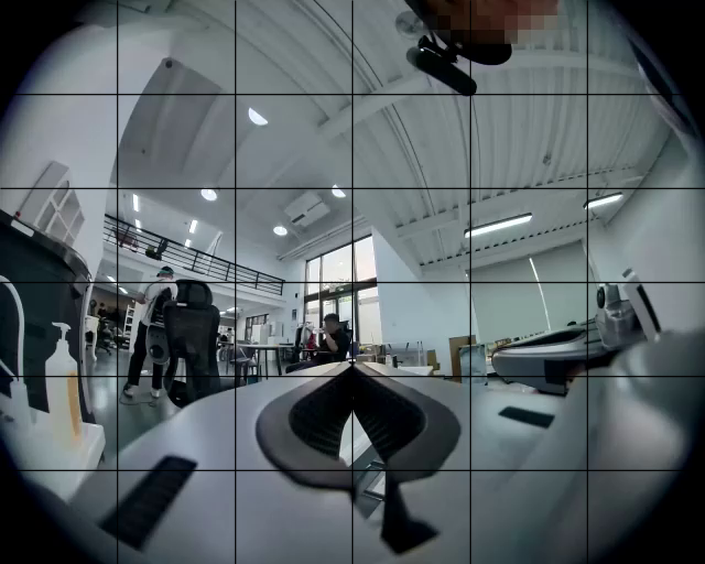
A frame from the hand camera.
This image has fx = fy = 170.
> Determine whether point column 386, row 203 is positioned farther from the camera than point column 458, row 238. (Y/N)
N.
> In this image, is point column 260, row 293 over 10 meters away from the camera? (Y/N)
N.
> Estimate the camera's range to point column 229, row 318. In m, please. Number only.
5.75
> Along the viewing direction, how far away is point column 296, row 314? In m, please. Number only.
5.99
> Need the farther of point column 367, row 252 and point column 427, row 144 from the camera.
point column 367, row 252
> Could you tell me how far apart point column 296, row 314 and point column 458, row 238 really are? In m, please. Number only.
5.53
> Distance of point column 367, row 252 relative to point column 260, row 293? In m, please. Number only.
4.15
